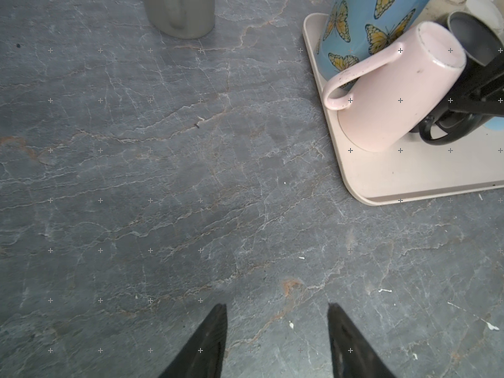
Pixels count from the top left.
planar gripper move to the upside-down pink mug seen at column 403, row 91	Right 117 mm, then up 78 mm.
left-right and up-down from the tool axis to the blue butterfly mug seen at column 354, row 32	Right 84 mm, then up 129 mm.
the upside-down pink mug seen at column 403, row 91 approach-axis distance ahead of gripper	148 mm.
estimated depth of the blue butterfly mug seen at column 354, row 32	222 mm.
